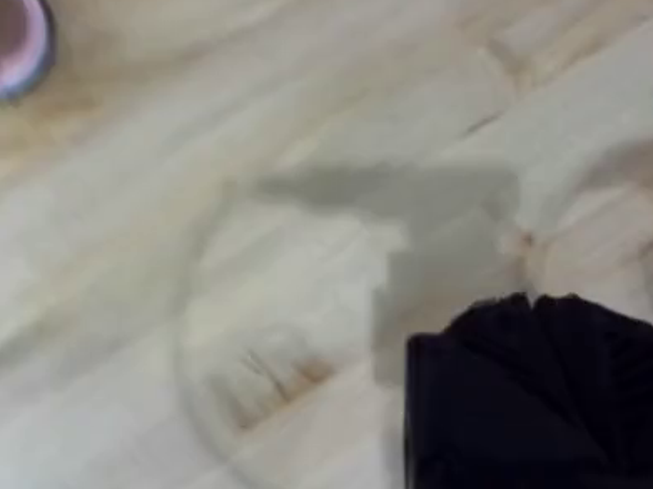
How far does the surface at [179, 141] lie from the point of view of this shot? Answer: I'd say 425 mm.
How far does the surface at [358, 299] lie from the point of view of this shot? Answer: I'd say 414 mm.
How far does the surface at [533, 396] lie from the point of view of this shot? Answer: I'd say 141 mm.
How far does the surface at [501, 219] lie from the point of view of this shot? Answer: I'd say 409 mm.
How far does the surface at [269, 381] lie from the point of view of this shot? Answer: I'd say 417 mm.
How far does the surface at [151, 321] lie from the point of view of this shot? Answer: I'd say 424 mm.
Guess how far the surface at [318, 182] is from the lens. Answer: That's 418 mm.
